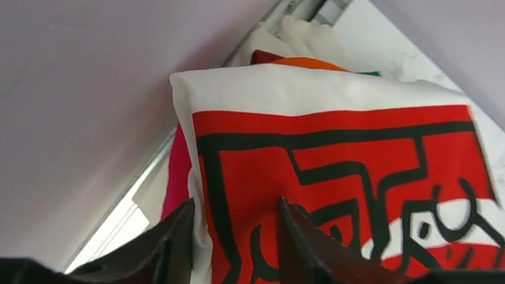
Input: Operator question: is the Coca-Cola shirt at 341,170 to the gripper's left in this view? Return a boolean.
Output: False
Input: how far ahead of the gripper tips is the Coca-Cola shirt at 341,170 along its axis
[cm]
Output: Around 1.9 cm to go.
